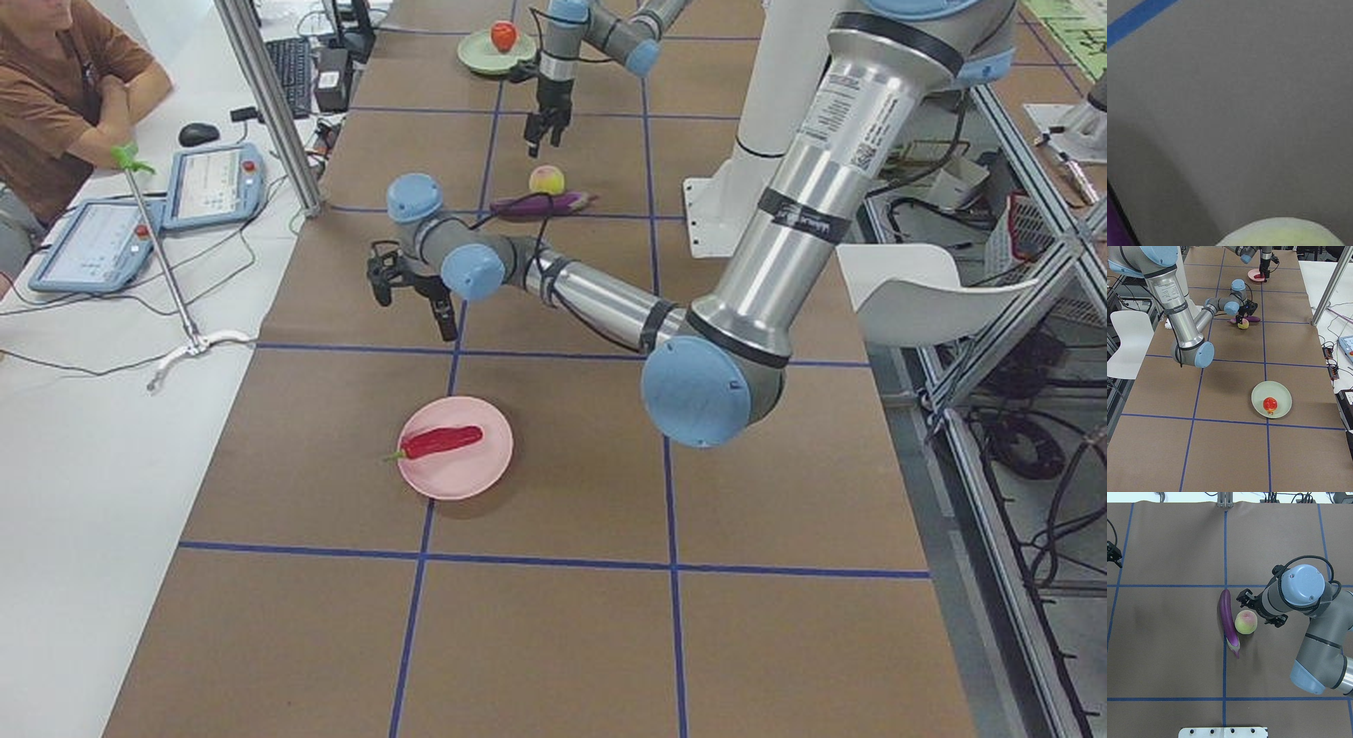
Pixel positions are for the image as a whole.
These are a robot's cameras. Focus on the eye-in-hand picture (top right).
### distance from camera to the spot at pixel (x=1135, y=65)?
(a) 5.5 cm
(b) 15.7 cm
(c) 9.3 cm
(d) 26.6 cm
d

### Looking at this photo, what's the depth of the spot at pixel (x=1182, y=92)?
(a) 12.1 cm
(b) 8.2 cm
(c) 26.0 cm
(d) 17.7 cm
c

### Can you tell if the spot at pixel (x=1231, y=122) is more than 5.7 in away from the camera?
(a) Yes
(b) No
a

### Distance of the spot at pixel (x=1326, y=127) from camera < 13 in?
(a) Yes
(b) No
a

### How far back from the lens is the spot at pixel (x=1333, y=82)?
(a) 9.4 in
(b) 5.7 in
a

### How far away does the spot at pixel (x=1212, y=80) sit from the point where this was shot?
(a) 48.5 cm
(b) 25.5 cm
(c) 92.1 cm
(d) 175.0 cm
b

